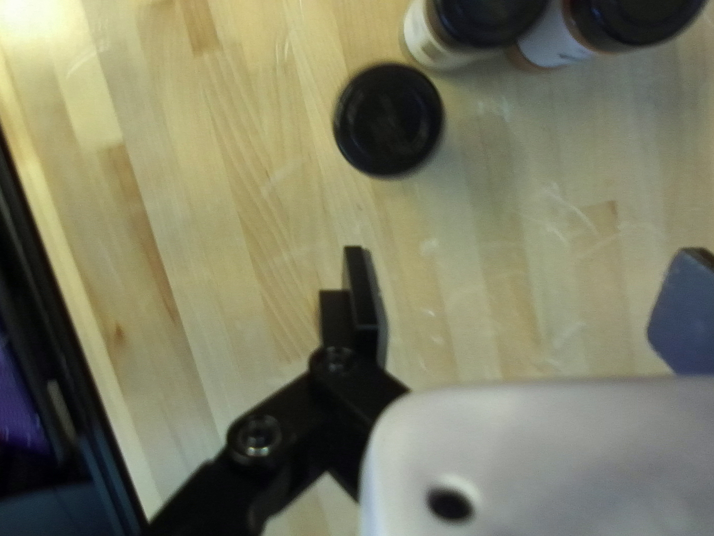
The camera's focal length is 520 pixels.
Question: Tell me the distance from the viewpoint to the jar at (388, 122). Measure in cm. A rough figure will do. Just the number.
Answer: 21

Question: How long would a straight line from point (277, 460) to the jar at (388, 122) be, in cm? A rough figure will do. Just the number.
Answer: 15

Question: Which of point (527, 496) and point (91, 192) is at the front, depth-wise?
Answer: point (527, 496)

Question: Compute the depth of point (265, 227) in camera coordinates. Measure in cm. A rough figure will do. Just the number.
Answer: 32

